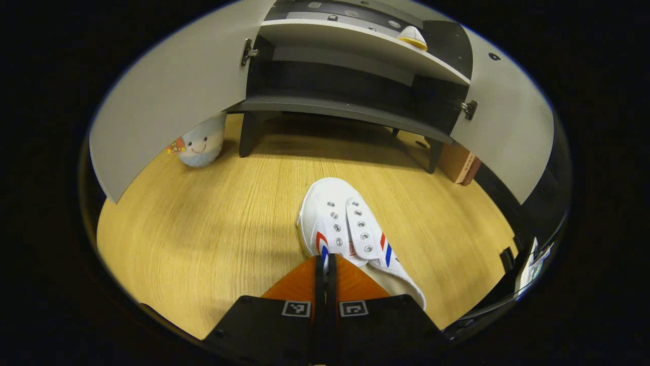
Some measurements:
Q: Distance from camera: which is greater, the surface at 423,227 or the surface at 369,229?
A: The surface at 423,227.
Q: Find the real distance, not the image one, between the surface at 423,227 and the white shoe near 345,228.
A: About 15.7 cm.
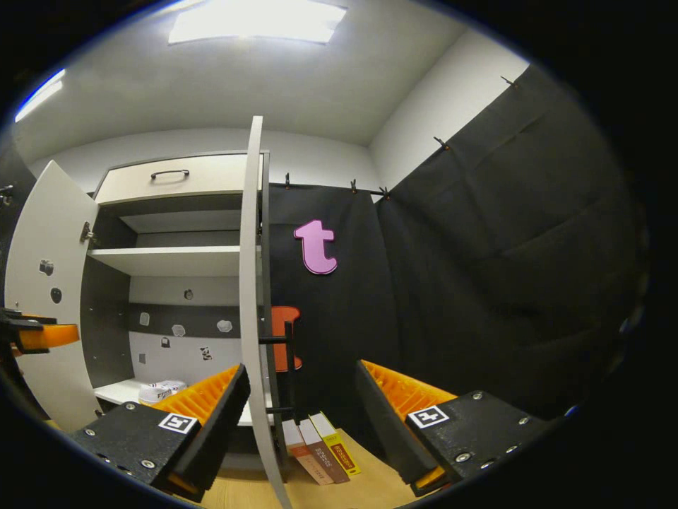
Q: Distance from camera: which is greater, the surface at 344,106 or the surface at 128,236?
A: The surface at 344,106.
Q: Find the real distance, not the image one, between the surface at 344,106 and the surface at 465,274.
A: About 205.9 cm.
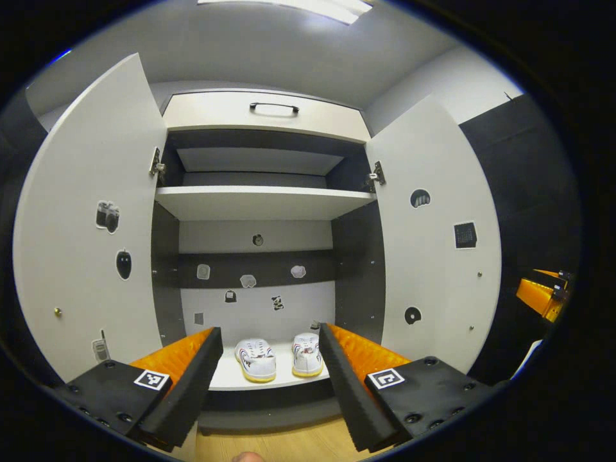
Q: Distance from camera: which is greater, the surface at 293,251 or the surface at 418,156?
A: The surface at 293,251.
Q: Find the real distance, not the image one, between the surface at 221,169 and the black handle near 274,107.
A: About 26.1 cm.
